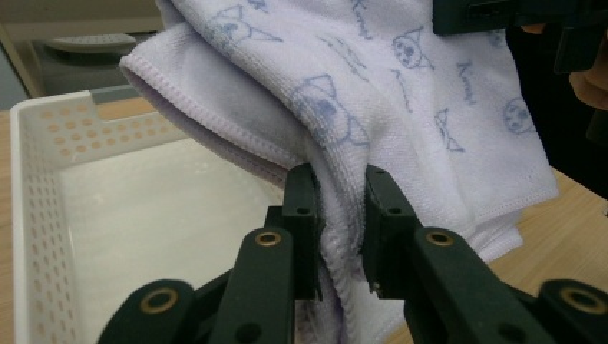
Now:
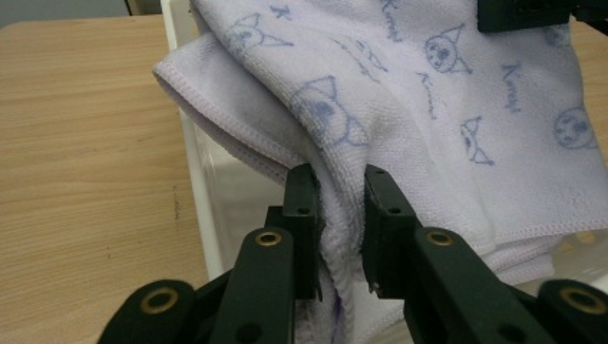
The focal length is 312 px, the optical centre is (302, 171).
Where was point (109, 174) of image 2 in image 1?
out of view
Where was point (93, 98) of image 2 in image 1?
out of view
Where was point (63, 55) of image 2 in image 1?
out of view
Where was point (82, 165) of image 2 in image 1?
out of view
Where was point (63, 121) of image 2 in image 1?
out of view
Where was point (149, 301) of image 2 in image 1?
on the gripper
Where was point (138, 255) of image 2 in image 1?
out of view
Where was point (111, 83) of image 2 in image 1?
out of view
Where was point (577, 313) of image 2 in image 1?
on the gripper
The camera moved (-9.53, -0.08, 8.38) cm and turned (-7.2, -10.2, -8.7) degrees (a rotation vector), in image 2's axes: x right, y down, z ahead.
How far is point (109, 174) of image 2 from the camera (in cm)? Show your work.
In image 1: out of view, so can't triangulate
Depth ≈ 23.0 cm
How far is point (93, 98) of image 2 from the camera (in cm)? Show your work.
In image 1: out of view, so can't triangulate
Depth ≈ 27.7 cm
